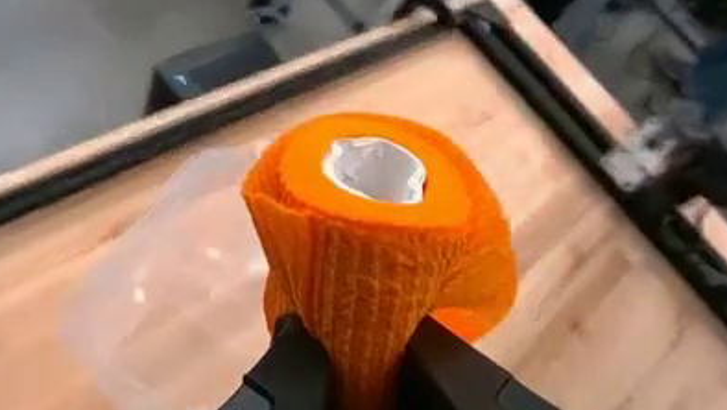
nearer the camera, pixel column 24, row 120 or pixel column 357, row 388 = Pixel column 357, row 388
nearer the camera, pixel column 377, row 78 or pixel column 185, row 167 = Pixel column 185, row 167
nearer the camera, pixel column 135, row 28 or pixel column 368, row 58 = Pixel column 368, row 58
